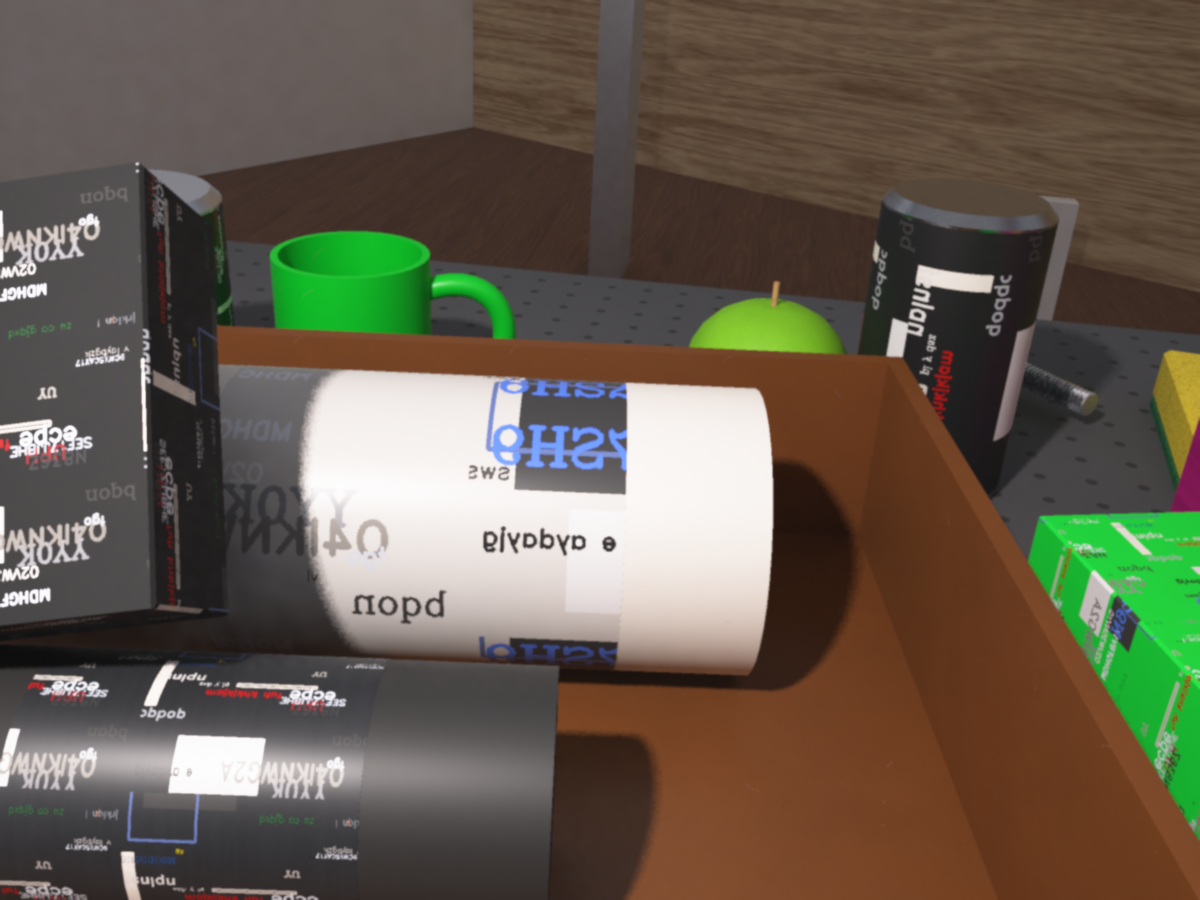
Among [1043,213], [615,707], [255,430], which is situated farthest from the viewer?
[1043,213]

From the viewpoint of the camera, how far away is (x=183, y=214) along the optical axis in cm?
27.0

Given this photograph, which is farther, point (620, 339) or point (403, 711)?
point (620, 339)

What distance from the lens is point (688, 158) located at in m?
3.74

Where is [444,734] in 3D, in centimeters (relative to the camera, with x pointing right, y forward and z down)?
(-3.3, 24.8, 6.1)

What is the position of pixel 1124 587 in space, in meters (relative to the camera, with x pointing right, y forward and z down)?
(0.142, 0.314, 0.037)

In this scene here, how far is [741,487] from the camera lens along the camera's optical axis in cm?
31.6

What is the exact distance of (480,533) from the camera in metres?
0.31

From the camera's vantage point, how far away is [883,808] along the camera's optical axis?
315 millimetres

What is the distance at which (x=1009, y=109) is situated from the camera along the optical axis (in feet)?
10.04

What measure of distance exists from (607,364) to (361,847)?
0.700ft

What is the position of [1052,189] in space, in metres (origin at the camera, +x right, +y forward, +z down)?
(1.197, 3.057, -0.689)

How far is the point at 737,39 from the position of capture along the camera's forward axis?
3494 millimetres

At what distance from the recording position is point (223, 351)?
412mm

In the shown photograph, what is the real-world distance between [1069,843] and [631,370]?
22.0 cm

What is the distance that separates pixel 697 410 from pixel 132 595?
0.531 ft

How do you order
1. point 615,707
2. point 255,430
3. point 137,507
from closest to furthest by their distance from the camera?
point 137,507
point 255,430
point 615,707

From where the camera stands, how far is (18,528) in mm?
239

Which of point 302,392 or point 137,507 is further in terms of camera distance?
point 302,392

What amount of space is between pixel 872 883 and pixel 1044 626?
0.08 m

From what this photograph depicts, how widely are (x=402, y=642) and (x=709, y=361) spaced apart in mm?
154

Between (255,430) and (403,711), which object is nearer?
(403,711)

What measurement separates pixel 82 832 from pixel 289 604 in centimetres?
8.9
